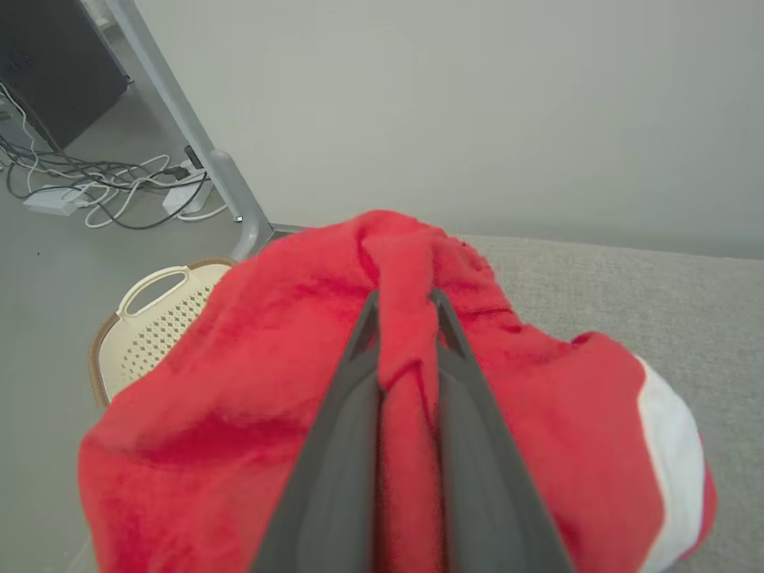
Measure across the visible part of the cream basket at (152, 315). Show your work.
Real span ≈ 23.1 cm
Opposite edges: (92, 390), (196, 262)
Span in the image = √((196 - 92)² + (390 - 262)²) = 165 px
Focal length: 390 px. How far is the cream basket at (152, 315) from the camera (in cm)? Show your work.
Depth = focal length · real span / span in the image = 390 · 23.1 / 165 = 54.6 cm
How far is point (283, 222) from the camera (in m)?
0.778
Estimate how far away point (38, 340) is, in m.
0.838
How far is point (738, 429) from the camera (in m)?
0.157
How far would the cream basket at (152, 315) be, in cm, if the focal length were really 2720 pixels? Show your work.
Depth = focal length · real span / span in the image = 2720 · 23.1 / 165 = 380.8 cm
